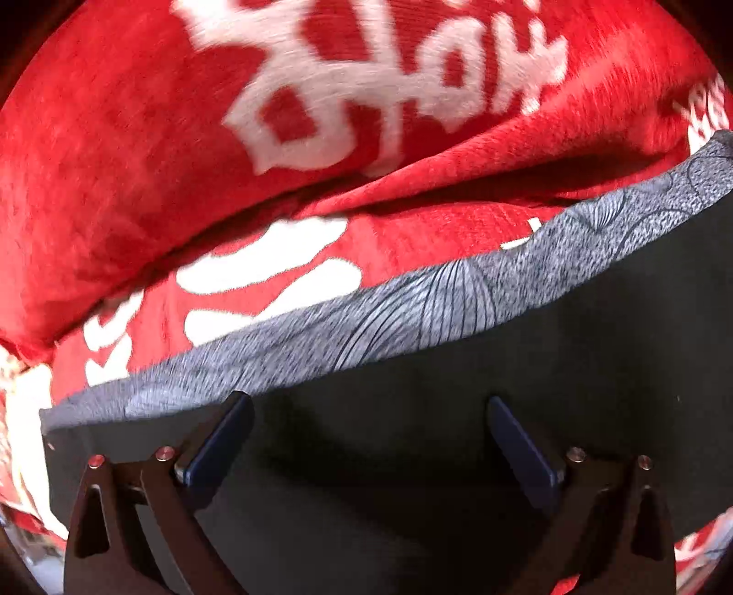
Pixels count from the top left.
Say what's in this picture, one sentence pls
A gripper is over a black piece of fabric with a grey patterned band, lying on red fabric with white markings.
Can you tell how far pixel <306, 107> is from the camera?
That's 8.5 centimetres.
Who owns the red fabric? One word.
Unknown
Distance of the black pants at <458, 412> from the lens?
It's about 10.3 centimetres away.
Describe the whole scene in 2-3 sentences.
Two dark gripper fingers with blue pads reach in from the bottom, over black cloth edged with a grey patterned band. Behind and above it is bunched red fabric with large white lettering or shapes. A bit of lighter, cluttered background shows at the lower left.
